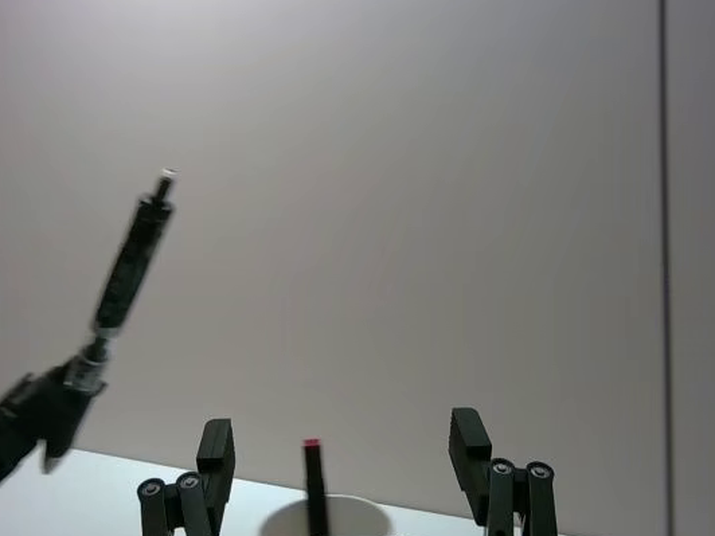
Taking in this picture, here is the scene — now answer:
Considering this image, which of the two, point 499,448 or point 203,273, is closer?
point 499,448

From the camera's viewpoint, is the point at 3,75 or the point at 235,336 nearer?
the point at 235,336

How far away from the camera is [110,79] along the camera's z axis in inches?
26.59

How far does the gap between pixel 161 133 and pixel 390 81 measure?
0.303m

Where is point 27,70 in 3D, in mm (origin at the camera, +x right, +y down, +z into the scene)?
(-475, -285, 735)

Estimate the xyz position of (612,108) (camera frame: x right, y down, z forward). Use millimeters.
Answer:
(215, -136, 459)

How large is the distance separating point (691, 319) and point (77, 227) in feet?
2.419

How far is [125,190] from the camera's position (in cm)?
68.8

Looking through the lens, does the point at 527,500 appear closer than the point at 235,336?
Yes

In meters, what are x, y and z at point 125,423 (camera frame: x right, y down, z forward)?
(-0.332, 0.224, 0.737)

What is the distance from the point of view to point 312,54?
0.567 metres

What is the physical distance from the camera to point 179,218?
0.662m

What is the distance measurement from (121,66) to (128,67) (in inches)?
0.46

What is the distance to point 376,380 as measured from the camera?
1.910 feet

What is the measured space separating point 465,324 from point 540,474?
0.396 meters

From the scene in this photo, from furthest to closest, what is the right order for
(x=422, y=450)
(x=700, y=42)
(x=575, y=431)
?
(x=422, y=450), (x=575, y=431), (x=700, y=42)

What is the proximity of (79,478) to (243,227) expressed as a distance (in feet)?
1.291

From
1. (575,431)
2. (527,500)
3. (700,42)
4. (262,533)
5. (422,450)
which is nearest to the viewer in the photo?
(527,500)

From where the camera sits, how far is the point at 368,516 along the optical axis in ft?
1.165

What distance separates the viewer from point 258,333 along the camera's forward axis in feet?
2.093

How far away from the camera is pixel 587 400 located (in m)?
0.494

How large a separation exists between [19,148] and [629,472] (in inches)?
34.70

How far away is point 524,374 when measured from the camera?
516 millimetres
